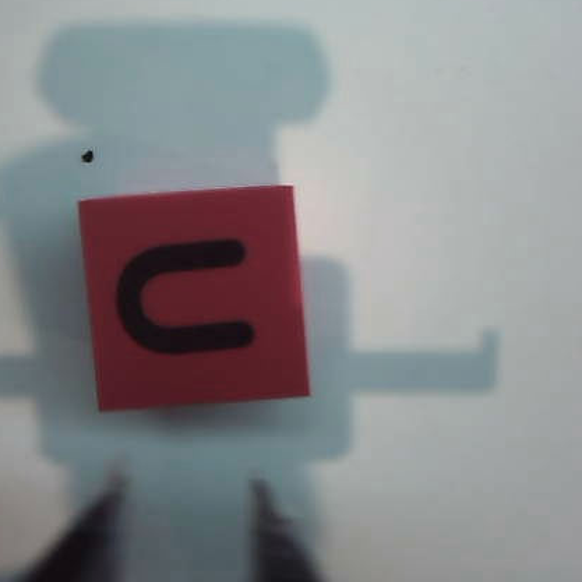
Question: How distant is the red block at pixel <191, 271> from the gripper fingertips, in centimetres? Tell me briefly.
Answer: 6.1cm away.

